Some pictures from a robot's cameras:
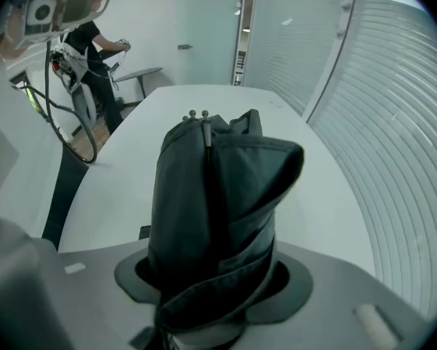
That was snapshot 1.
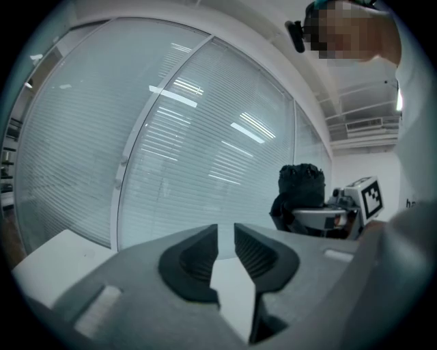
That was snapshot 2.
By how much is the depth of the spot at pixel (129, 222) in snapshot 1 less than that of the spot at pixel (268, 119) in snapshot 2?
60 centimetres
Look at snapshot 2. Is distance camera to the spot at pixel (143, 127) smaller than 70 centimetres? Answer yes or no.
yes
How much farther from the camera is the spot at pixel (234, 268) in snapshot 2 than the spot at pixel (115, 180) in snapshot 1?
34 centimetres
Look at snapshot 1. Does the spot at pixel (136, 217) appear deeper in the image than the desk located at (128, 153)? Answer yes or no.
no
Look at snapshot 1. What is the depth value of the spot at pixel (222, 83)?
roughly 187 centimetres
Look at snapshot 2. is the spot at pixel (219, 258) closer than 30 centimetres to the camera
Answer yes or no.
no
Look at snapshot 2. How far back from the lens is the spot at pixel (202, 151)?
roughly 50 centimetres
